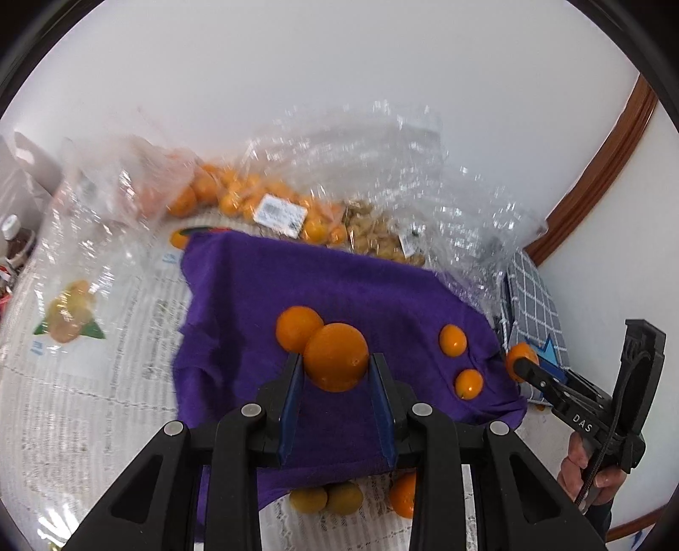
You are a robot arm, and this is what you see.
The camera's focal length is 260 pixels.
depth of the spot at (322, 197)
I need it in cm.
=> 32.0 centimeters.
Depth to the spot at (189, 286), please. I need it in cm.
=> 21.4 centimeters.
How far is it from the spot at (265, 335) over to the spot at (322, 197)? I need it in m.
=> 0.196 meters.
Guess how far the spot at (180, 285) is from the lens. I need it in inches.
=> 8.4 inches.
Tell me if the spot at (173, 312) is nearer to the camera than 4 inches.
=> No.
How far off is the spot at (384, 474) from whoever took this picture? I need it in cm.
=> 17.5 centimeters.
